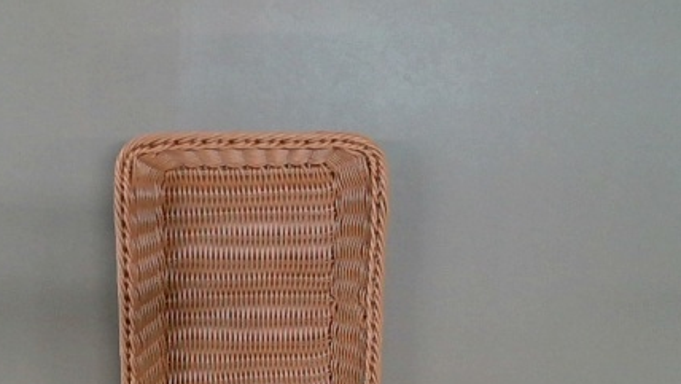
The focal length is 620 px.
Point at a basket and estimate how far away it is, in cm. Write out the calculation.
Position in the image: (252, 233)
Endpoints: (119, 311), (380, 308)
Apparent size = √((380 − 119)² + (311 − 308)²) = 261 px
Actual size ≈ 24.2 cm
Depth = focal length × actual size ÷ apparent size = 620 × 24.2 ÷ 261 = 57.5 cm
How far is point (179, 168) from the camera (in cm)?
59.6
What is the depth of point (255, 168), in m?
0.601
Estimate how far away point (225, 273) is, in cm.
61.8
